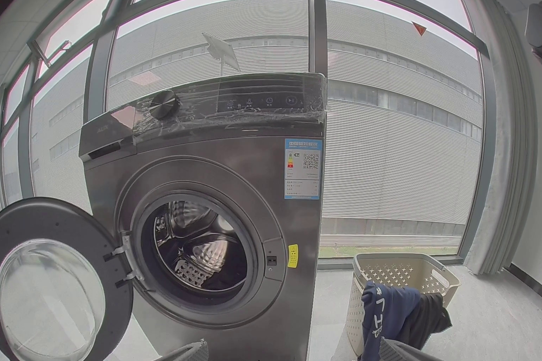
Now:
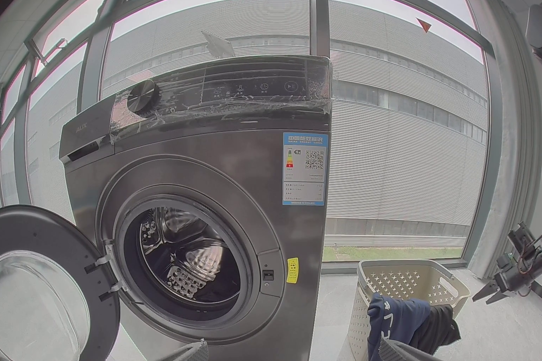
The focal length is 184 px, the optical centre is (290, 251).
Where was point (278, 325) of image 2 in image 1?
[280, 308]
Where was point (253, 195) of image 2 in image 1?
[260, 190]
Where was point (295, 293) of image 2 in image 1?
[295, 280]
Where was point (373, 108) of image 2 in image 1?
[372, 108]
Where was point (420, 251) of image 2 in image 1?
[416, 248]
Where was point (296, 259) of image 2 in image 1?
[295, 246]
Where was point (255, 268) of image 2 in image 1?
[260, 254]
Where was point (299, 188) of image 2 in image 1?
[299, 184]
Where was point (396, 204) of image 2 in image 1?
[392, 202]
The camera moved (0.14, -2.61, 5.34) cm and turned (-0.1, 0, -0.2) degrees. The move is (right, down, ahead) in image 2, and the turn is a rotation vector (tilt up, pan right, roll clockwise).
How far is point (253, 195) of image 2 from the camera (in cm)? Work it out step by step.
Match in image 1: (260, 190)
Lens distortion: small
With the camera's turn undone = (260, 190) rotated by (0.1, 0, 0.2) degrees = (260, 190)
Shift in x = 260 - 253 = 7 px, too small to triangulate
Depth by eye ≈ 27.7 cm
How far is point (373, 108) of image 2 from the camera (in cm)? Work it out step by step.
Match in image 1: (372, 108)
Lens distortion: too large to triangulate
Depth by eye ≈ 83.8 cm
